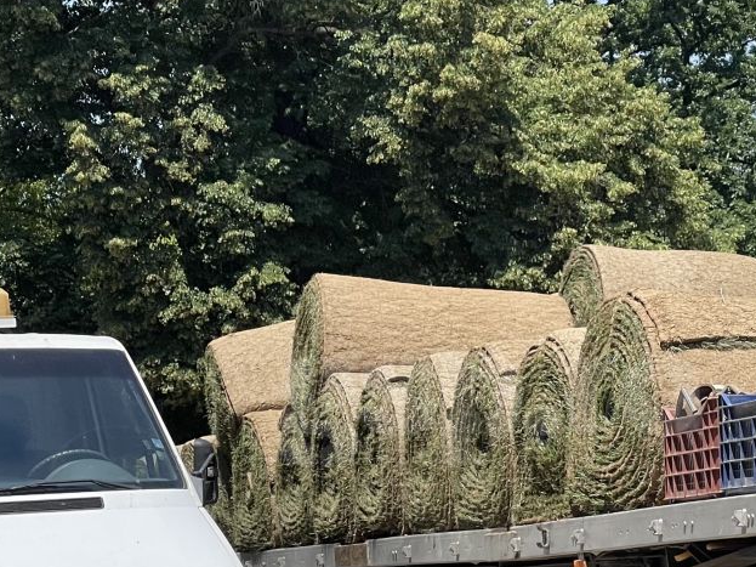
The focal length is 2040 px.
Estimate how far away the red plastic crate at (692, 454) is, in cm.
649.6
